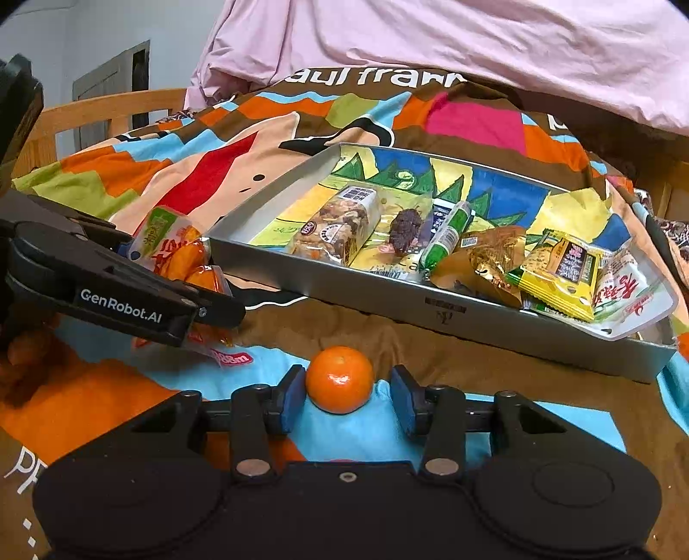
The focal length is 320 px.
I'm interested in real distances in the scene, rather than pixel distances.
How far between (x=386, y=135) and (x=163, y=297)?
0.38m

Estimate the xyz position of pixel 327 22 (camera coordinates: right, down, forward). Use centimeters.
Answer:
(-4.8, -63.7, 54.5)

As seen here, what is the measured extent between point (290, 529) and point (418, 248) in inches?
8.41

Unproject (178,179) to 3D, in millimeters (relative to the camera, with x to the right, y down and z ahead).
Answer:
(-197, -137, 321)

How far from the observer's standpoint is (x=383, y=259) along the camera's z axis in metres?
0.23

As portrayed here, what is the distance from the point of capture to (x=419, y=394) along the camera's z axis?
0.10 metres

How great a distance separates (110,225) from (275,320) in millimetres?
137

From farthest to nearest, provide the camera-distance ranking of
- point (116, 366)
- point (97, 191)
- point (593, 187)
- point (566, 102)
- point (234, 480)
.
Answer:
point (566, 102) > point (593, 187) > point (97, 191) > point (116, 366) > point (234, 480)

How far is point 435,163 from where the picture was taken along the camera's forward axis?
0.35m

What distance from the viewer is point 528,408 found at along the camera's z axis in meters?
0.08

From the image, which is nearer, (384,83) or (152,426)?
(152,426)

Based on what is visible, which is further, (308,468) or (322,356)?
(322,356)

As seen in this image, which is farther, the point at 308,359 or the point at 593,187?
the point at 593,187

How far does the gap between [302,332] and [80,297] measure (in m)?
0.12

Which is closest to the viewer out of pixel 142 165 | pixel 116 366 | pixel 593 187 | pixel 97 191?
pixel 116 366

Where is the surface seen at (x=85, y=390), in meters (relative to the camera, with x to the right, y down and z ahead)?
(-0.133, 0.047, 0.118)

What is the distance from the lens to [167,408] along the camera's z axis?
75mm

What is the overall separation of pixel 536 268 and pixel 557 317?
3.2 cm

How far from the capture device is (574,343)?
0.465 feet

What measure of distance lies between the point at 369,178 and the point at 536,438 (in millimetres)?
346

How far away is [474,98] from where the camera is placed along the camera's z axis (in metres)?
0.41

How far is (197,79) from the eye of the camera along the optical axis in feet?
2.07

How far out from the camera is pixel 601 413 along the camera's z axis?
0.372 feet
